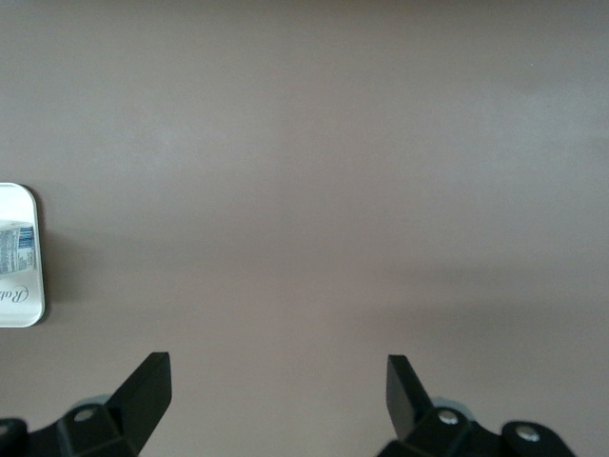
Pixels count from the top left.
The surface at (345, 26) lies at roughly 0.510 metres from the camera.
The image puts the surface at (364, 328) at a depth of 0.561 metres.
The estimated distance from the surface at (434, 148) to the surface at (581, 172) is 0.217 metres.
